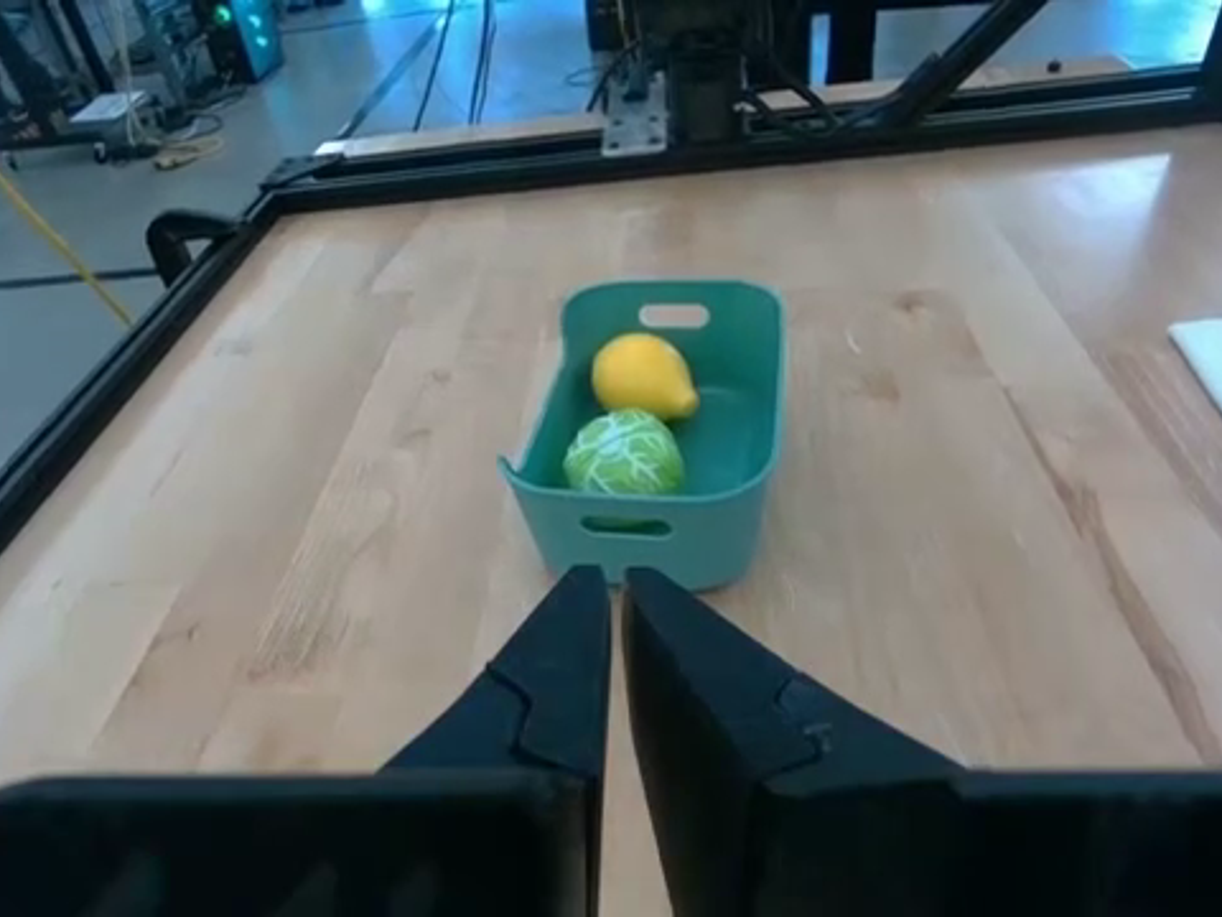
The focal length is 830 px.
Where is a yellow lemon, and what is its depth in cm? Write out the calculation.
Position in the image: (642, 373)
Opposite edges: (591, 376), (688, 376)
Size in pixels = 688 - 591 = 97 px
True size ≈ 4.5 cm
Depth = focal length · true size / size in pixels = 830 · 4.5 / 97 = 38.5 cm
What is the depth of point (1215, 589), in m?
0.290
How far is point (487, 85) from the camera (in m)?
3.411
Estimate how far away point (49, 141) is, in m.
3.868
